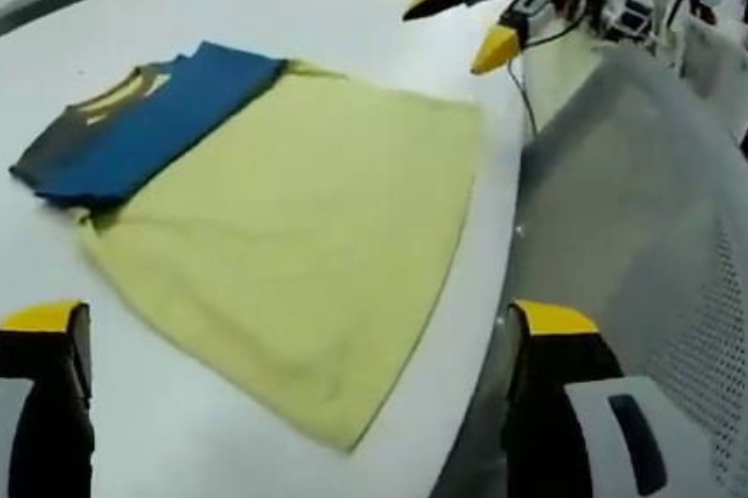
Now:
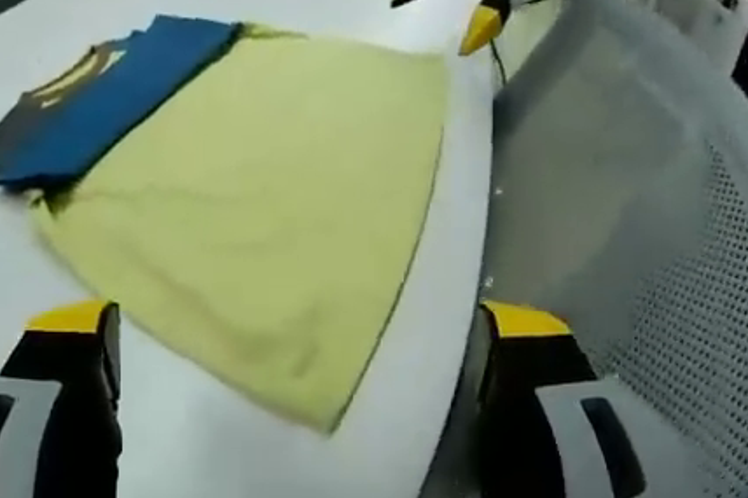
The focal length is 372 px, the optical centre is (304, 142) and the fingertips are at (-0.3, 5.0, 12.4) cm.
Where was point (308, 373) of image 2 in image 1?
[334, 398]
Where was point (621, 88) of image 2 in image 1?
[650, 136]
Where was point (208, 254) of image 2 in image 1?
[250, 285]
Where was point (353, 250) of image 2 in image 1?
[383, 289]
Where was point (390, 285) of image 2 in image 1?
[414, 322]
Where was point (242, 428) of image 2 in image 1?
[268, 445]
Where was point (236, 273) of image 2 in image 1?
[275, 304]
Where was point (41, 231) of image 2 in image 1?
[86, 248]
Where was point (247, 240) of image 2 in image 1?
[286, 274]
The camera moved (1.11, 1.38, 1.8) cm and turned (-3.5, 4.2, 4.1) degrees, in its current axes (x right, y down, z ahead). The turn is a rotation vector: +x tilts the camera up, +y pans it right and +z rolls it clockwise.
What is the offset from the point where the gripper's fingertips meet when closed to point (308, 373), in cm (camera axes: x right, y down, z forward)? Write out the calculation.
In image 1: (334, 398)
Lens distortion: too large to triangulate
Depth ≈ 15.2 cm
Right of the camera ≈ 0.2 cm
Down from the camera ≈ 11.0 cm
Offset = (right, down, depth) - fingertips = (0.2, 11.0, 15.2) - (-0.3, 5.0, 12.4) = (0.5, 6.0, 2.8) cm
Would closing now pinch that exact spot? no
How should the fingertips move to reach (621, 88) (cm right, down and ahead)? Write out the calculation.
In image 1: (650, 136)
Lens distortion: too large to triangulate
Depth ≈ 18.3 cm
Right of the camera ≈ 21.7 cm
Down from the camera ≈ -3.7 cm
Offset = (right, down, depth) - fingertips = (21.7, -3.7, 18.3) - (-0.3, 5.0, 12.4) = (22.0, -8.7, 5.9) cm
Would closing now pinch that exact spot? no
